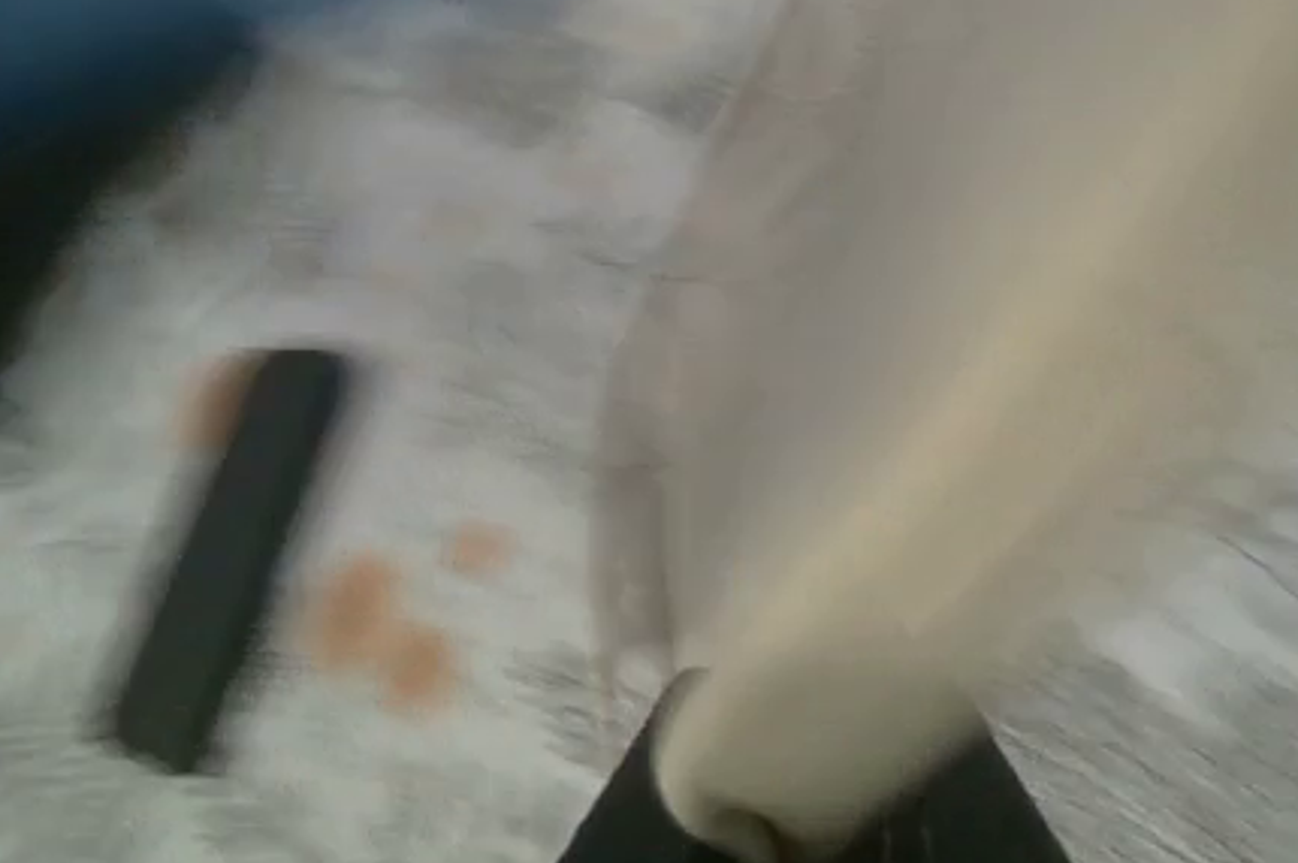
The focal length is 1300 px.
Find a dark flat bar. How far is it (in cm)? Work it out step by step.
Position in the image: (221, 553)
Edges: (153, 759), (303, 351)
Size in pixels = √((303 - 153)² + (759 - 351)²) = 435 px
True size ≈ 14.2 cm
Distance = focal length × true size / size in pixels = 1300 × 14.2 / 435 = 42.4 cm
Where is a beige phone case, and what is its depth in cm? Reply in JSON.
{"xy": [1015, 270], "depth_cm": 32.7}
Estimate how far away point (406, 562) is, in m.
0.404
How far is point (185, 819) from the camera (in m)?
0.406
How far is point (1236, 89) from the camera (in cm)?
32.7
